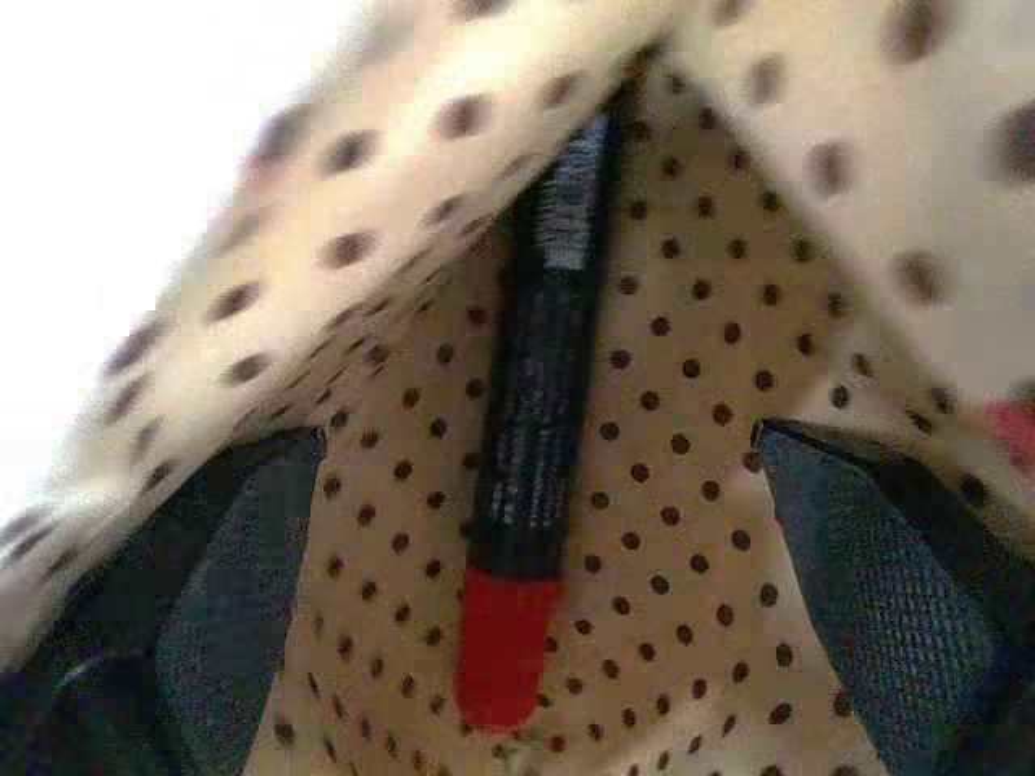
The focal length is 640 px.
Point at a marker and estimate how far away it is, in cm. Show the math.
Position in the image: (528, 485)
Opposite edges: (488, 402), (581, 415)
Size in the image = √((581 - 488)² + (415 - 402)²) = 94 px
Physical size ≈ 1.9 cm
Distance from the camera = focal length × physical size / size in the image = 640 × 1.9 / 94 = 12.9 cm
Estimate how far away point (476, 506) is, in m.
0.134
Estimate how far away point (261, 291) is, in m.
0.064
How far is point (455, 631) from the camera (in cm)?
14.1
